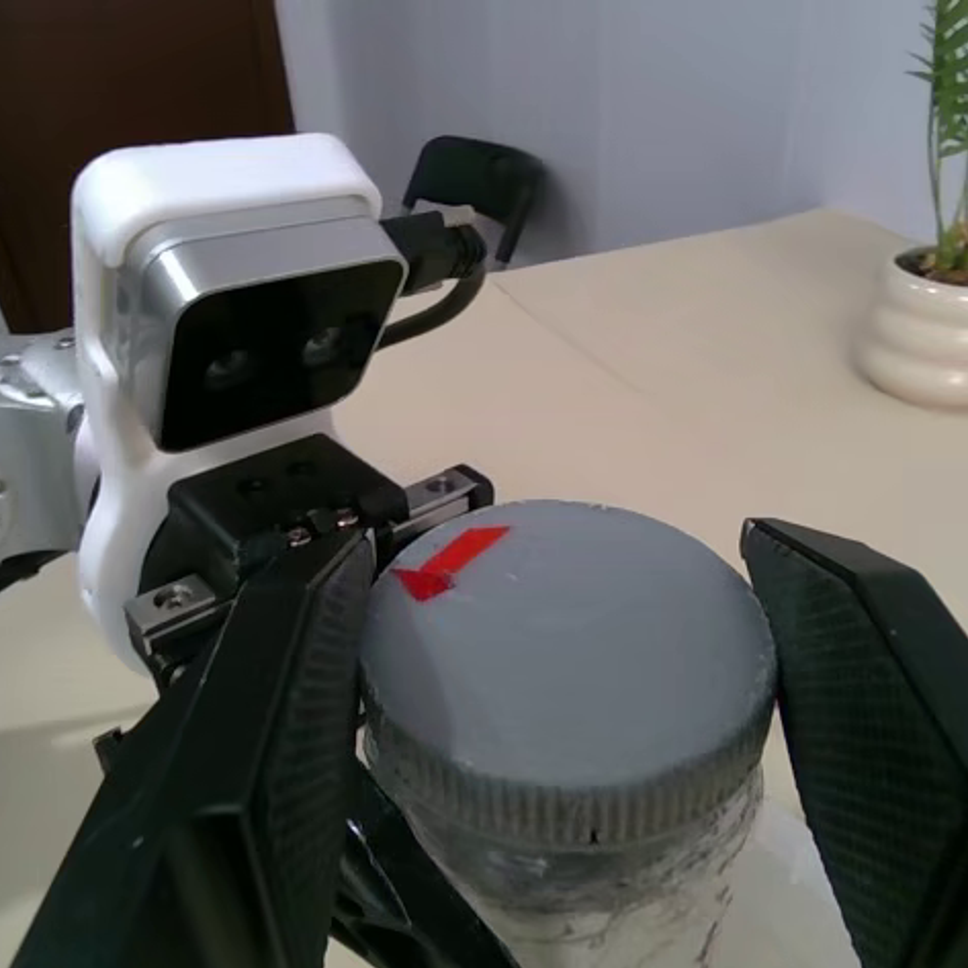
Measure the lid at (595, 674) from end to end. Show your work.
Real span ≈ 4.4 cm
Opposite edges: (365, 674), (774, 674)
Span in pixels = 774 - 365 = 409 px
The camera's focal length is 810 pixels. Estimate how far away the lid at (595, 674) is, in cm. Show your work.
Depth = focal length * real span / span in pixels = 810 * 4.4 / 409 = 8.7 cm
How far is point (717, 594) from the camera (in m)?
0.096
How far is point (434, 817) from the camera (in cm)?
8.2
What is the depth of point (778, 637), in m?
0.094
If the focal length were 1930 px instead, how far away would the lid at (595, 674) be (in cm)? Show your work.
Depth = focal length * real span / span in pixels = 1930 * 4.4 / 409 = 20.8 cm
